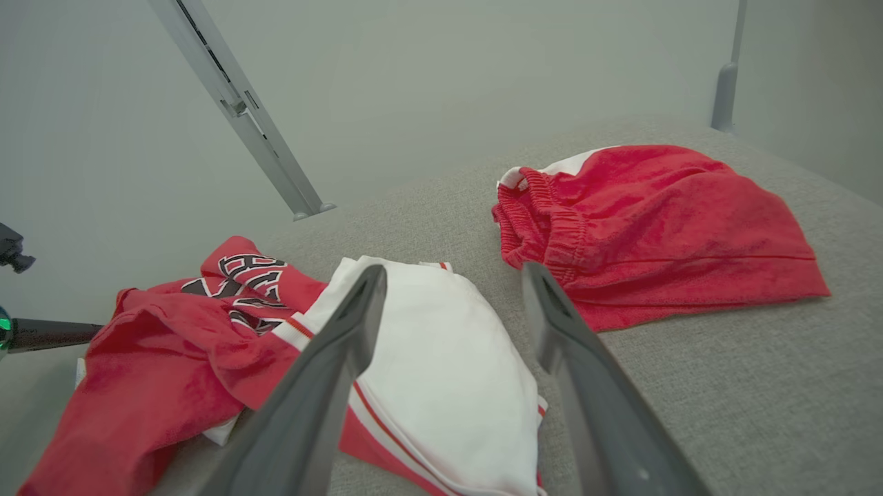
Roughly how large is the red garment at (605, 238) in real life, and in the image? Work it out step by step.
Actual size ≈ 15.5 cm
Endpoints: (502, 255), (788, 210)
Size in the image = √((788 − 502)² + (255 − 210)²) = 290 px
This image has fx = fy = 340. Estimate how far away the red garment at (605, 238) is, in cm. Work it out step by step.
Distance from the camera = focal length × actual size ÷ size in the image = 340 × 15.5 ÷ 290 = 18.2 cm
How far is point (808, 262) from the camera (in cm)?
17.0
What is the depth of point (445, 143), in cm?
74.3
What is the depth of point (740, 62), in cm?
71.5
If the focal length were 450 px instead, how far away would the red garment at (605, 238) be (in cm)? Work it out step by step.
Distance from the camera = focal length × actual size ÷ size in the image = 450 × 15.5 ÷ 290 = 24.1 cm
